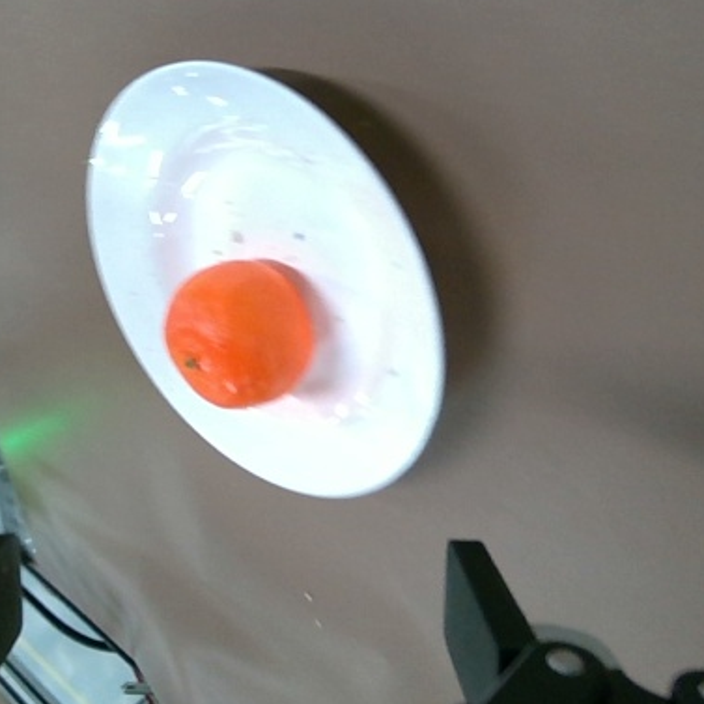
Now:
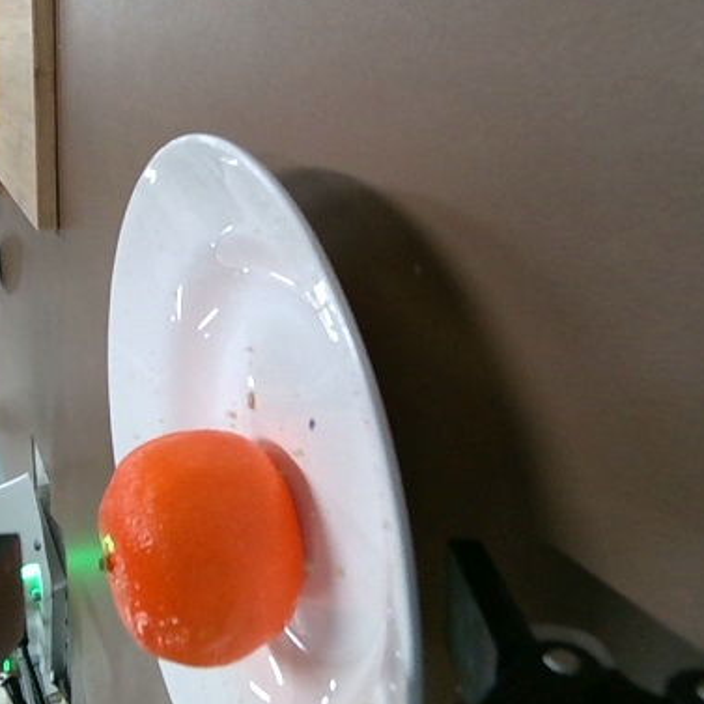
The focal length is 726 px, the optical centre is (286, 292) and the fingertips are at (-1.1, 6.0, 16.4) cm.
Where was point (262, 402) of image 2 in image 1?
[248, 235]
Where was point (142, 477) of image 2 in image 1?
[206, 299]
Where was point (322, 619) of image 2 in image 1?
[328, 352]
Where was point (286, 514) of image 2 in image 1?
[295, 297]
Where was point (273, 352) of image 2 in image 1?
[253, 199]
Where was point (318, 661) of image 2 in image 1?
[330, 379]
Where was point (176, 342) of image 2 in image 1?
[158, 214]
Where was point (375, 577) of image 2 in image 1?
[371, 312]
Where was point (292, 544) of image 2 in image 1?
[302, 314]
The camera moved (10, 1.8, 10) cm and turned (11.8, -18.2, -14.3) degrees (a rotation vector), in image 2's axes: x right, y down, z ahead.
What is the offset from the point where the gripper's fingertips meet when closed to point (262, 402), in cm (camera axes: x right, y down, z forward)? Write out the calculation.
Same point in image 1: (248, 235)
Lens distortion: small
With the camera's turn undone = (248, 235) rotated by (-11.8, 18.2, 14.3) degrees = (479, 407)
Disparity in x = 479 - 262 = 217 px
Pixels from centre = 479 - 286 = 193 px
Depth = (focal length * move right - pixels from centre * move ahead) / disparity = (726 * 10 - 193 * 10) / 217 = (7260 - 1930) / 217 = 5330 / 217 = 24.6 cm
Right of the camera = (x - centre x) * depth / focal length = (262 - 286) * 24.6 / 726 = -0.8 cm
Down from the camera = (y - centre y) * depth / focal length = (402 - 292) * 24.6 / 726 = 3.7 cm
Offset = (right, down, depth) - fingertips = (-0.8, 3.7, 24.6) - (-1.1, 6.0, 16.4) = (0.3, -2.3, 8.2) cm
If I closed now, would that point be between the fingertips? no
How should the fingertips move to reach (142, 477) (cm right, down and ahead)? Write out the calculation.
Same point in image 1: (206, 299)
Lens distortion: small
With the camera's turn undone = (206, 299) rotated by (-11.8, 18.2, 14.3) degrees = (420, 461)
Disparity in x = 420 - 142 = 278 px
Pixels from centre = 420 - 286 = 134 px
Depth = (focal length * move right - pixels from centre * move ahead) / disparity = (726 * 10 - 134 * 10) / 278 = (7260 - 1340) / 278 = 5920 / 278 = 21.3 cm
Right of the camera = (x - centre x) * depth / focal length = (142 - 286) * 21.3 / 726 = -4.2 cm
Down from the camera = (y - centre y) * depth / focal length = (477 - 292) * 21.3 / 726 = 5.4 cm
Offset = (right, down, depth) - fingertips = (-4.2, 5.4, 21.3) - (-1.1, 6.0, 16.4) = (-3.1, -0.6, 4.9) cm
If I closed now, would that point be between the fingertips? no
